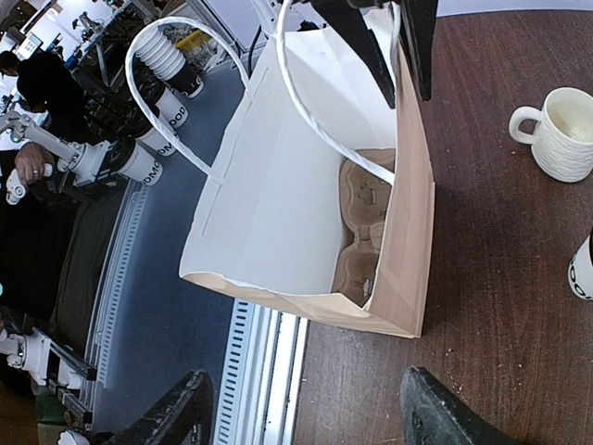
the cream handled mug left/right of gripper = right
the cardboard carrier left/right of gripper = left
